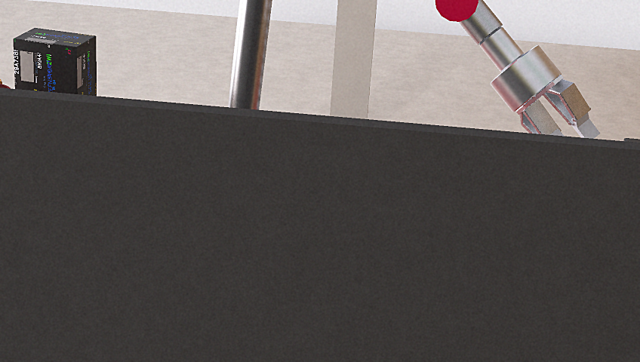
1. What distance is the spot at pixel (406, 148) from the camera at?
1031 millimeters
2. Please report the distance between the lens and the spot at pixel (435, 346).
1103 millimeters
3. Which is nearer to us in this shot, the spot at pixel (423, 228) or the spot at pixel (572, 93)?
The spot at pixel (423, 228)
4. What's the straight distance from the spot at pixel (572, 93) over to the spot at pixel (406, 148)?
554 millimeters
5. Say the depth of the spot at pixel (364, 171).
1042 millimeters
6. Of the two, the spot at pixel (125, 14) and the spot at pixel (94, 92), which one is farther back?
The spot at pixel (125, 14)
